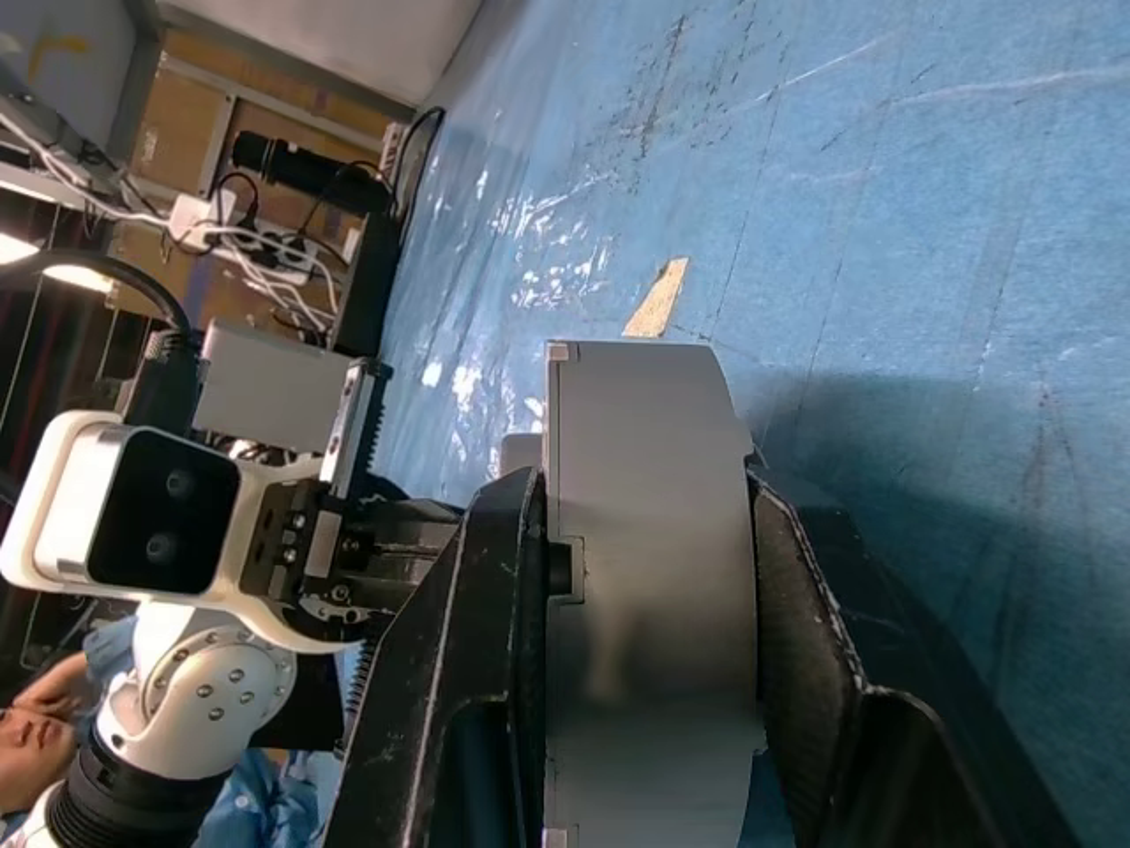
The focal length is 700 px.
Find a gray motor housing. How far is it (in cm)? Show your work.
Position in the image: (643, 585)
Opposite edges: (554, 594), (755, 593)
Span in the image = sqrt((755 - 554)**2 + (594 - 593)**2) = 201 px
True span ~ 2.3 cm
Distance from the camera = focal length * true span / span in the image = 700 * 2.3 / 201 = 8.0 cm
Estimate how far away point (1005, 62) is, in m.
0.116
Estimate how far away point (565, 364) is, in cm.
10.5
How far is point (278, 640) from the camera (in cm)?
20.4
